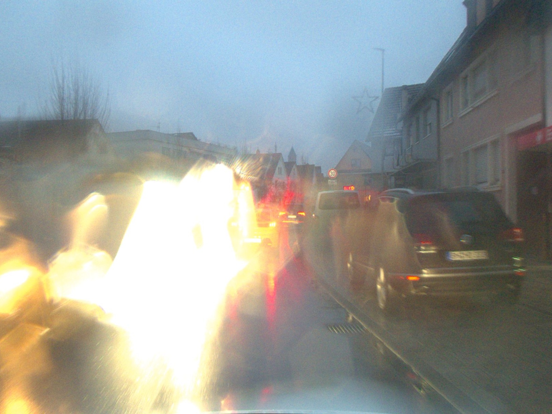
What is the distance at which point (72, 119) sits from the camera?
21.6m

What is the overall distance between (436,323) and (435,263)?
738mm

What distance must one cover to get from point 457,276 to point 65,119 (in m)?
17.8

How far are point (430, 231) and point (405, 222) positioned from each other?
1.12 ft

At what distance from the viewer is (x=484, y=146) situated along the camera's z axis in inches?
817

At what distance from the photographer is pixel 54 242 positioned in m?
7.18

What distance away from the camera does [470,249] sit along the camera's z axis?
287 inches

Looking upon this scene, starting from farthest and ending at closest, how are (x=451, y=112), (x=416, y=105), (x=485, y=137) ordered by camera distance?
1. (x=416, y=105)
2. (x=451, y=112)
3. (x=485, y=137)

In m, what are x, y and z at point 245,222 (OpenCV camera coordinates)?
(-0.95, 0.45, 17.57)

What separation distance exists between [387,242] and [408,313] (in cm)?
100

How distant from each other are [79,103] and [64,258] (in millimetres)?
14625

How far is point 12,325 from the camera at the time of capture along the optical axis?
20.4ft

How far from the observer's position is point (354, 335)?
270 inches

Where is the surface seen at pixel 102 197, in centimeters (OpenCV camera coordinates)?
(-1780, -90, 5697)

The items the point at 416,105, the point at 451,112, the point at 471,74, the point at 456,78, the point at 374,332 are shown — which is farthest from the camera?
the point at 416,105

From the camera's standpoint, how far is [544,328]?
21.9 feet

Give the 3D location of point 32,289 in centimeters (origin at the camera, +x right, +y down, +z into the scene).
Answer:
(-281, 90, 635)

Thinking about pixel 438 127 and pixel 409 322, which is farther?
pixel 438 127

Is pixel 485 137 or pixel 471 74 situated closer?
pixel 485 137

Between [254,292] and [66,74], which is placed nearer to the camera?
[254,292]

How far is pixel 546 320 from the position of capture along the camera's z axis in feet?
23.4

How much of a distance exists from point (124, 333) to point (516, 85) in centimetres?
1434

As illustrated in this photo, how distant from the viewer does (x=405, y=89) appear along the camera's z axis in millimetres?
47832
